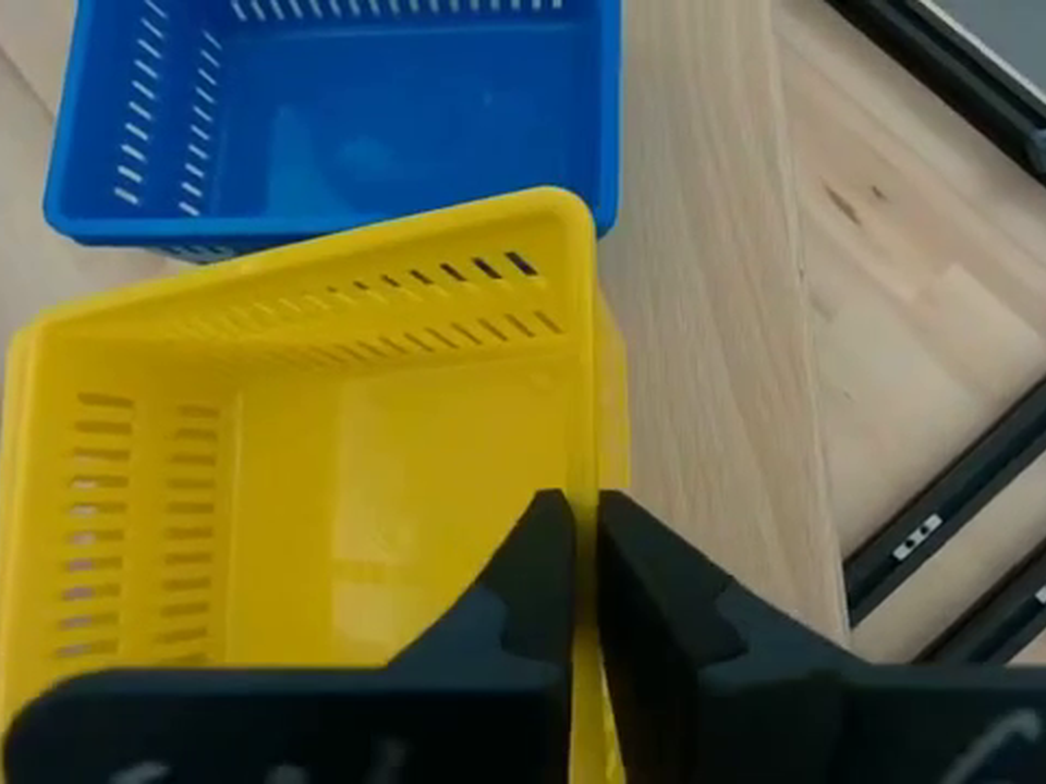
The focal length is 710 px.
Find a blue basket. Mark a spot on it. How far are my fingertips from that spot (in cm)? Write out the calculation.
Where the fingertips would meet: pixel (590, 518), depth ≈ 10.9 cm
Blue basket: pixel (277, 120), depth ≈ 24.6 cm
Forward = object depth − fingertip depth = 24.6 − 10.9 = 13.7 cm
Right of the fingertips ≈ -9.6 cm
Down from the fingertips ≈ -11.5 cm
Straight-line distance = √(forward² + right² + down²) = √(13.7² + (-9.6)² + (-11.5)²) = 20.3 cm
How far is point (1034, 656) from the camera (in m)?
0.334
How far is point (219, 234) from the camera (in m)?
0.185
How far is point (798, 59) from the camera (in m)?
0.398
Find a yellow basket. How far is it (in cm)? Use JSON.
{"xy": [321, 401], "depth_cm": 18.6}
